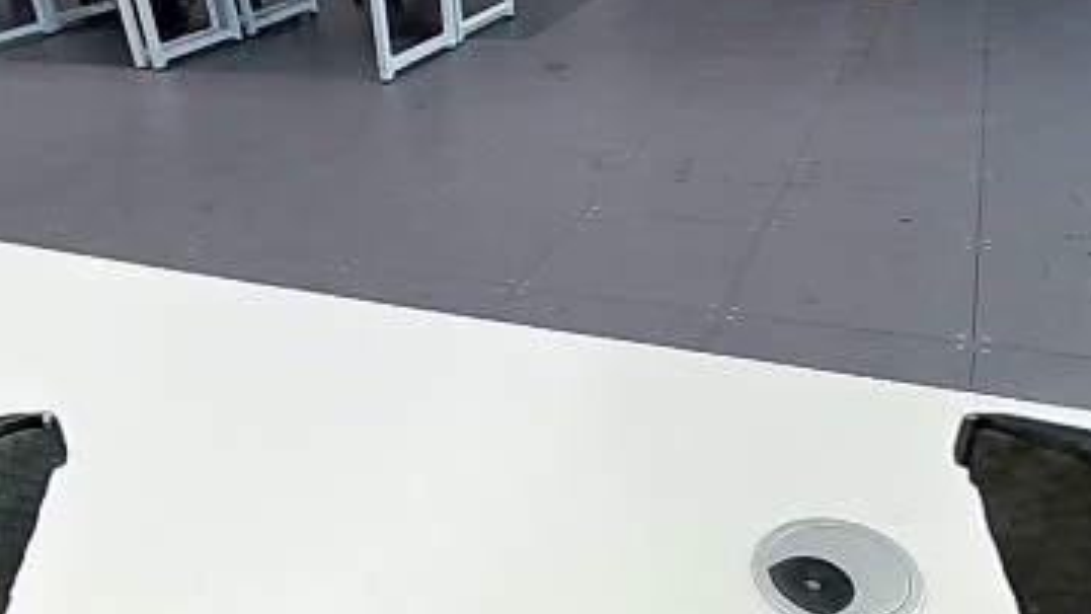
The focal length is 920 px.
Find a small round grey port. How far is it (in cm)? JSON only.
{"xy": [843, 579], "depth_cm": 32.6}
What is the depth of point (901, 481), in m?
0.36
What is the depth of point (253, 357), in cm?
50.2
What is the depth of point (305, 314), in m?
0.53
